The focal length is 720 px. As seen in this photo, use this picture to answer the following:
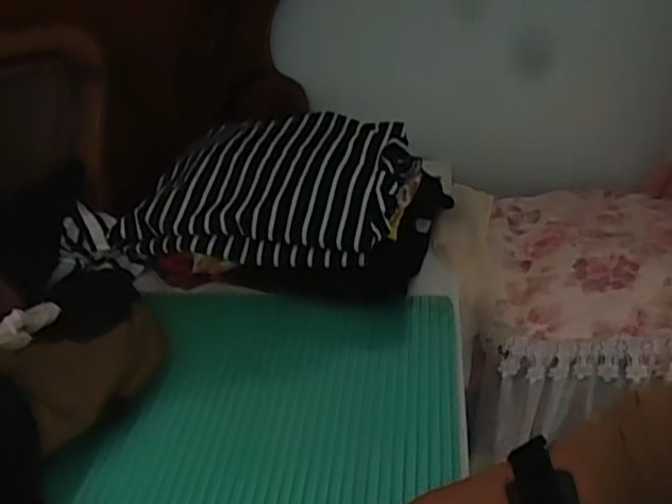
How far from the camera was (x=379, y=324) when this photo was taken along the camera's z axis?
0.829 m

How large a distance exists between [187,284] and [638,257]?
1.798 feet

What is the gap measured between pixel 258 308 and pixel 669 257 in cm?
49.6

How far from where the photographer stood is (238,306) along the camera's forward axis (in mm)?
854

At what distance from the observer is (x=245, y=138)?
3.090 feet

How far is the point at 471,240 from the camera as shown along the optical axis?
91.6 centimetres

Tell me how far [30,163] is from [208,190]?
0.243 meters

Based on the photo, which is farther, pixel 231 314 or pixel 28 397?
pixel 231 314

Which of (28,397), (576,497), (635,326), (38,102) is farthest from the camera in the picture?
(38,102)

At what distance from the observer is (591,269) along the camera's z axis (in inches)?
33.85

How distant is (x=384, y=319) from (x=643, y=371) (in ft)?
1.020

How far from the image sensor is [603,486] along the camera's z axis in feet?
1.273

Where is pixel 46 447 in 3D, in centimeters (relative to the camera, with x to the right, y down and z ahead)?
(-24.4, 16.5, 60.6)

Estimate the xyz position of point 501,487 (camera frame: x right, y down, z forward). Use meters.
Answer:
(0.094, 0.133, 0.407)

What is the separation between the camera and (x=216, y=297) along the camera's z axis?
86.7 centimetres

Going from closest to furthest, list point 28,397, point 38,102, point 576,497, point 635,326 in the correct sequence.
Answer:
1. point 576,497
2. point 28,397
3. point 635,326
4. point 38,102

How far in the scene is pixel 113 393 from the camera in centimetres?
66.6

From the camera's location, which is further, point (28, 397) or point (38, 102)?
point (38, 102)

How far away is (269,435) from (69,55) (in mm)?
579

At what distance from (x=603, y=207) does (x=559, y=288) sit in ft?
0.619

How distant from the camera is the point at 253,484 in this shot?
63.9 centimetres

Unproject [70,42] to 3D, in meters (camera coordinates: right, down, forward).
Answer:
(-0.346, -0.274, 0.936)
